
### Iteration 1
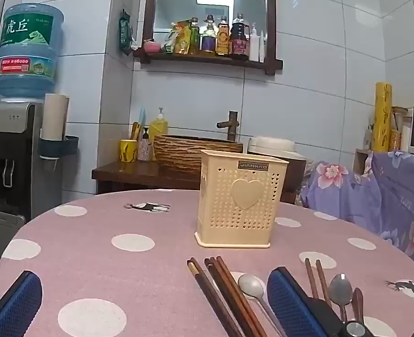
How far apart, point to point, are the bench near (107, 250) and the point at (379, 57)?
roughly 177.0 cm
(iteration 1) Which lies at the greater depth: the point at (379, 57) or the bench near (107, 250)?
That would be the point at (379, 57).

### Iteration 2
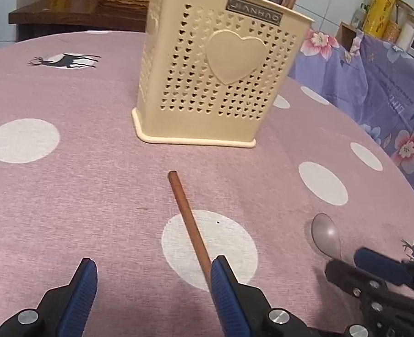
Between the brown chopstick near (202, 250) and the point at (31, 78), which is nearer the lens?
It's the brown chopstick near (202, 250).
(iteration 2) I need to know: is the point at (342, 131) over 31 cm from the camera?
yes
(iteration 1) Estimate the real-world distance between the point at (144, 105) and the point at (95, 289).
Somewhere around 128.0 cm.
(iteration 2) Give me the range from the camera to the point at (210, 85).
About 24.3 cm from the camera.
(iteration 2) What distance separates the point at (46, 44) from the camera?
40.1 cm, roughly.
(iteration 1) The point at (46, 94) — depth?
83.8 cm.
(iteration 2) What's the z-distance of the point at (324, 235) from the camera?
The depth is 23.6 cm.
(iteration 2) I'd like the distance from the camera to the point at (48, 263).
Close to 14.4 cm.
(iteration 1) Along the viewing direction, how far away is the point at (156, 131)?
Maybe 139.8 cm.
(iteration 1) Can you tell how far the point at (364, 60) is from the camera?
Estimated at 139.1 cm.
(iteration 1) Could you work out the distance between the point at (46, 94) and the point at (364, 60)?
Roughly 163.7 cm in a straight line.
